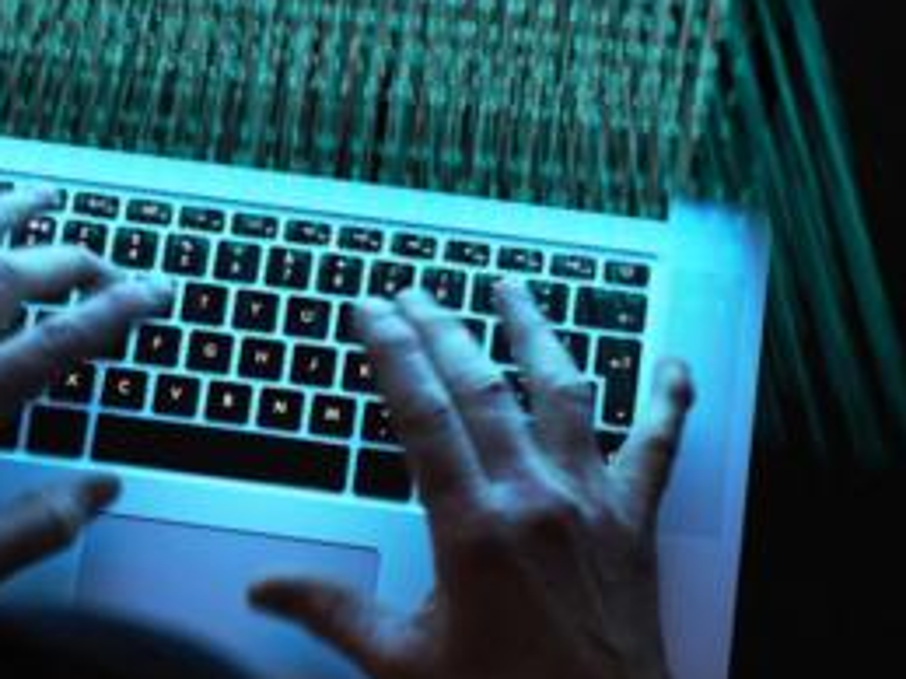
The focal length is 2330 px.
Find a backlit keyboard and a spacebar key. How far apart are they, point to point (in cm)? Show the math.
Backlit keyboard: at (285, 330), depth ≈ 86.3 cm
Spacebar key: at (218, 453), depth ≈ 85.6 cm
Gap in the image plane ≈ 5.1 cm
Depth gap = 86.3 − 85.6 = 0.7 cm
Distance = √(gap in the image plane² + depth gap²) = √(5.1² + 0.7²) = 5.1 cm
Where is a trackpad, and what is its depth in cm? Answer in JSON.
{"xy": [218, 600], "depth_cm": 84.9}
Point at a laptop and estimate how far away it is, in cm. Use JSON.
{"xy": [306, 400], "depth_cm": 85.9}
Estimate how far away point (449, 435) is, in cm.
83.6
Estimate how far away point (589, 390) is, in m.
0.847
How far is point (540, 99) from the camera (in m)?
0.885
